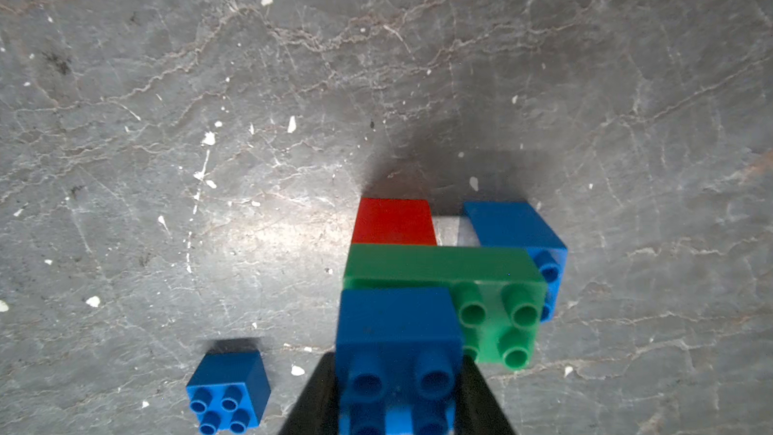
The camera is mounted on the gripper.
Input: After a quarter turn counterclockwise, is the blue brick near column 228, row 385 below or above the green brick near column 493, row 280?
Output: below
Input: Would a stick that only spans the distance from the camera to the blue brick near column 228, row 385 be long enough to touch the green brick near column 493, row 280 from the camera?
Output: yes
Input: Is pulling the blue brick near column 228, row 385 to the right in the photo a way to move it away from the green brick near column 493, row 280?
Output: no
